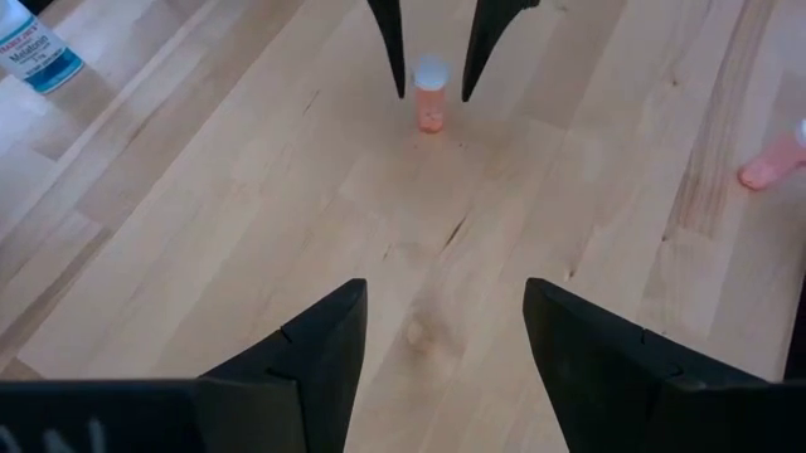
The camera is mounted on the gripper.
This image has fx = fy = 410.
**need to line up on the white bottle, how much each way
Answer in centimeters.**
left: 33.3 cm, then up: 7.6 cm

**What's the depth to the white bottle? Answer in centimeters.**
35.3 cm

